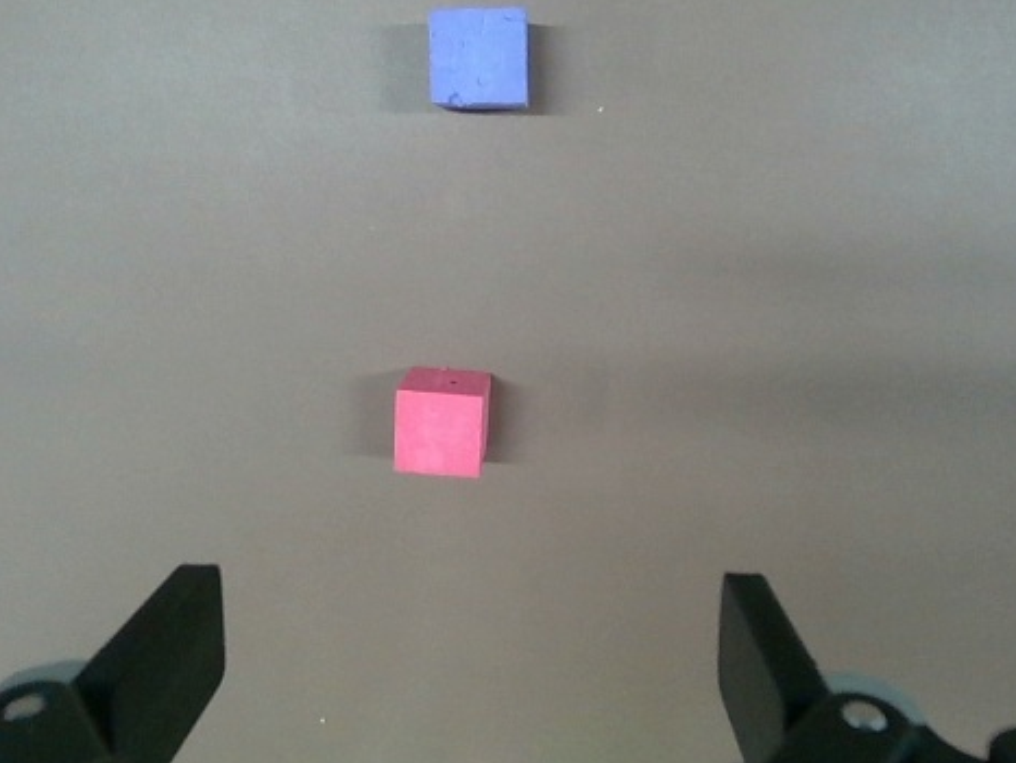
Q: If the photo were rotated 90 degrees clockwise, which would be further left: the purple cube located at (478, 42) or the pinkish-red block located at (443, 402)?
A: The pinkish-red block.
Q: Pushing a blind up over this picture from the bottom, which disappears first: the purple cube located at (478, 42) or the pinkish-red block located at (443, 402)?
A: The pinkish-red block.
